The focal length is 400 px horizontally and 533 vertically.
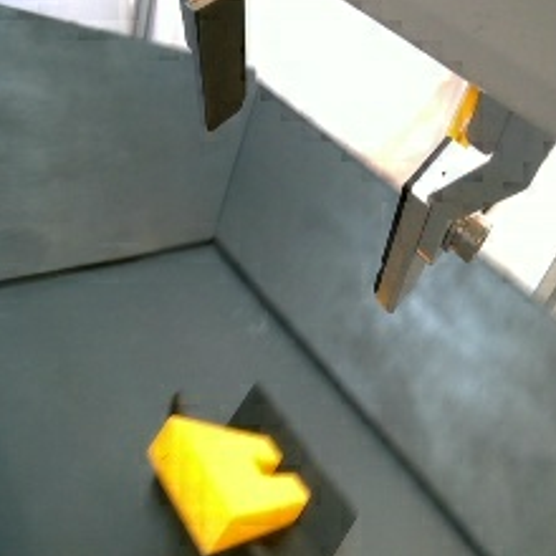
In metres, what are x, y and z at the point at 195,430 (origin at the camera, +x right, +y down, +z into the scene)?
(-0.046, 0.064, 0.221)

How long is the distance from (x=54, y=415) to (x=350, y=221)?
37.2cm

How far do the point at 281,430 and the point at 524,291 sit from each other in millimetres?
311

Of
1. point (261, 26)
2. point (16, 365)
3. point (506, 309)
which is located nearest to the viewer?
point (16, 365)

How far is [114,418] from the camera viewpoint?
331mm

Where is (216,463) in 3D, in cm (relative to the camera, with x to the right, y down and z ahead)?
(-3.3, 7.4, 21.2)

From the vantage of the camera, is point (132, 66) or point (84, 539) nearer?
point (84, 539)

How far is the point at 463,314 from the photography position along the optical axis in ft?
1.49

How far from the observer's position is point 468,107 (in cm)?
50.5

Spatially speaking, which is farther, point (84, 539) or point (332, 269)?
point (332, 269)

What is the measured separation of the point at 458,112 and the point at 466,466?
0.33m

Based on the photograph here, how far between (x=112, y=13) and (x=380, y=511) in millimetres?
986

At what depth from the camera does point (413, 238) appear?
0.355 feet

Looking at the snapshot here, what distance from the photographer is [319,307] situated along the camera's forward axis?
1.614 ft

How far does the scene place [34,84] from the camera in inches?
15.65

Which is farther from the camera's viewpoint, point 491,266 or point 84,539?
point 491,266

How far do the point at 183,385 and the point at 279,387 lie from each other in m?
0.10

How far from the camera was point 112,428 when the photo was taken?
1.061ft

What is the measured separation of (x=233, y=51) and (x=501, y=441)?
1.315 feet

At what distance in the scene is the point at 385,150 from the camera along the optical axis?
60.5cm

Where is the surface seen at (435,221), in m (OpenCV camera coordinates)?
(0.040, -0.011, 0.101)

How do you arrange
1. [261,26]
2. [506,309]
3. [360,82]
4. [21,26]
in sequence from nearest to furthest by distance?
[21,26] → [506,309] → [360,82] → [261,26]

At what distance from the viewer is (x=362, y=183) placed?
539 millimetres
